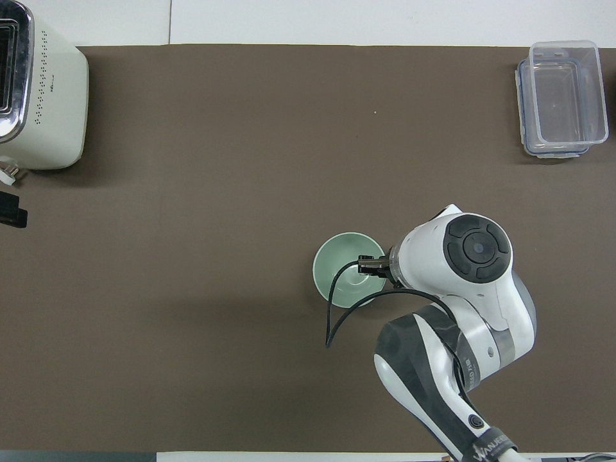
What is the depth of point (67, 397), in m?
0.817
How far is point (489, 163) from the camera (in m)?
0.876
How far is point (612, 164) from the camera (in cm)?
87.5
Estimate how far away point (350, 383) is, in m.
0.825
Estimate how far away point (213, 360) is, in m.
0.834
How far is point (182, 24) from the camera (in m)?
0.908
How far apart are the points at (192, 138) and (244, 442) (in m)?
0.594
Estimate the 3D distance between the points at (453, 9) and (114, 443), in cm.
107.7
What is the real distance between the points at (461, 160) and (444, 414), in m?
0.581
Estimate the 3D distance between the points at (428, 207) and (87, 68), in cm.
72.7
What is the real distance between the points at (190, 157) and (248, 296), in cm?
30.0
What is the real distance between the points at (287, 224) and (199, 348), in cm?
28.8
